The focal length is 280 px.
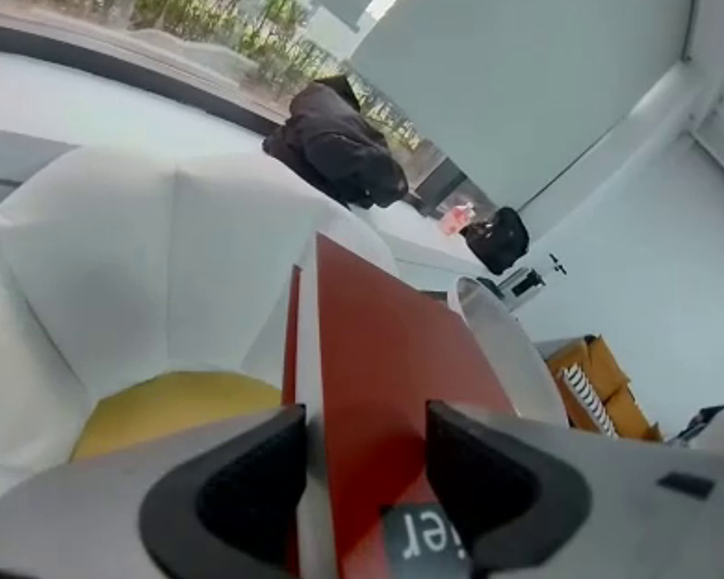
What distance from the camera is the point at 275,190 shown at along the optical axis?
421mm

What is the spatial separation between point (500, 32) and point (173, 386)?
3.863ft

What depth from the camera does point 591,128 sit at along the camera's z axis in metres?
1.28

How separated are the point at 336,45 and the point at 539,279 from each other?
7.751ft

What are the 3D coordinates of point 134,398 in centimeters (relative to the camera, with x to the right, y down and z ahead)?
(-32.4, 16.0, 32.3)

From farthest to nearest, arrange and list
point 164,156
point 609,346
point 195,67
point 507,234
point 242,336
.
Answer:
point 609,346, point 507,234, point 195,67, point 242,336, point 164,156

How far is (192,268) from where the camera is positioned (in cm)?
37.5

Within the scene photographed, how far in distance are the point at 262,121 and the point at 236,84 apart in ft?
0.54

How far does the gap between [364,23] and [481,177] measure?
95.9 cm

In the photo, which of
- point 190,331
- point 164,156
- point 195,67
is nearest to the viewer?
point 164,156

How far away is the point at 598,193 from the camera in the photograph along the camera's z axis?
5.200ft

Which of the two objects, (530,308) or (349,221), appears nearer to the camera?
(349,221)

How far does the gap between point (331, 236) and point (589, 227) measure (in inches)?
112.29

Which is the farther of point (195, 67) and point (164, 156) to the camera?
point (195, 67)

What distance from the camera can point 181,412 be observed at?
0.36m

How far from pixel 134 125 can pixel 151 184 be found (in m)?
0.23

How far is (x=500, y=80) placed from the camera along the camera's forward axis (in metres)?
0.76

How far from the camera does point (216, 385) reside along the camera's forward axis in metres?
0.43

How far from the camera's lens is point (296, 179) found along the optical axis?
0.46m

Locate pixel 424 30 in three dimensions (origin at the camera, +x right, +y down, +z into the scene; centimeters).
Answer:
(15.9, -65.1, 53.4)

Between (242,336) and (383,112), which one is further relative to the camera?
(383,112)

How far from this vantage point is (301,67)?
0.68 meters

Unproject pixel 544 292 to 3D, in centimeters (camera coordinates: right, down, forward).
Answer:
(180.2, 4.3, 247.9)
